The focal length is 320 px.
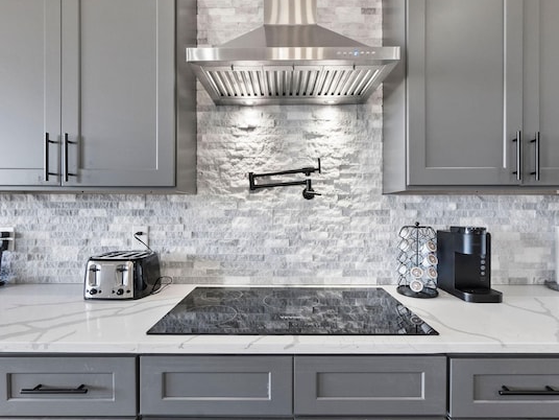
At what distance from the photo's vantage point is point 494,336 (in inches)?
39.7

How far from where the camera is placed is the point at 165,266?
1713 mm

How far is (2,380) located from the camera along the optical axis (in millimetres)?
1005

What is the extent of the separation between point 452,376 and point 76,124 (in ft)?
5.54

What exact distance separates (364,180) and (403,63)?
587 millimetres

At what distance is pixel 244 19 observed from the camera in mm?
1706

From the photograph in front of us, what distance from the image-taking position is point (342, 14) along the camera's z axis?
5.53ft

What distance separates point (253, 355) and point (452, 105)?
1.23m

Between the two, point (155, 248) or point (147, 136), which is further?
point (155, 248)

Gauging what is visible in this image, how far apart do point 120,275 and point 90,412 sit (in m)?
0.55

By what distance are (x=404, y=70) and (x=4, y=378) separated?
1.81 metres

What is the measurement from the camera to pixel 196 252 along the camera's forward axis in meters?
1.72

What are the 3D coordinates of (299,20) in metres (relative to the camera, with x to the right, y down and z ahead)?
(0.09, -0.86, 1.46)

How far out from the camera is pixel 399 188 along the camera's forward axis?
1.42m

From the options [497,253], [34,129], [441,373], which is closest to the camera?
[441,373]

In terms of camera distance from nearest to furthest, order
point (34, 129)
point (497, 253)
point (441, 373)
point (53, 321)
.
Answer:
1. point (441, 373)
2. point (53, 321)
3. point (34, 129)
4. point (497, 253)

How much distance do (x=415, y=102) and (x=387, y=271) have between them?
852 mm

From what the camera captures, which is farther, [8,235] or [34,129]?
[8,235]

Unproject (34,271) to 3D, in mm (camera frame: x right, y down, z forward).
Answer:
(-1312, 327, 1729)

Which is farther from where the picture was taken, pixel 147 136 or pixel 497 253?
pixel 497 253

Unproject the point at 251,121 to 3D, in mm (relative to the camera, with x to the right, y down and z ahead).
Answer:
(-146, -469, 1703)

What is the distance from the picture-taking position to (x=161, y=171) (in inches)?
53.9

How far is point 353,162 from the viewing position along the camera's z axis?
170cm
